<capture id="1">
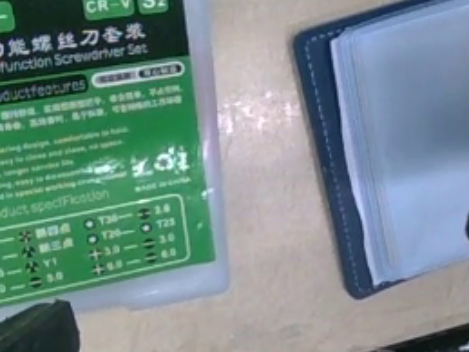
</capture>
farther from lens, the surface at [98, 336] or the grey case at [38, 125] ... surface at [98, 336]
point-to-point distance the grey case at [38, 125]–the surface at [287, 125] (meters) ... 0.09
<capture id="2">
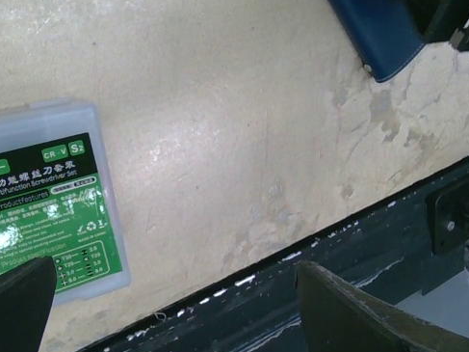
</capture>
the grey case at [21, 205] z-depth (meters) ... 0.19
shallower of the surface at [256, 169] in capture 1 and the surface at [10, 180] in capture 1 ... surface at [10, 180] in capture 1
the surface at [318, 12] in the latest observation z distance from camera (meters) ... 0.30
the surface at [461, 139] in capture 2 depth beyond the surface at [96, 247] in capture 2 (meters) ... 0.21
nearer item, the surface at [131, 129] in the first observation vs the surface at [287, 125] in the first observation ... surface at [131, 129] in the first observation
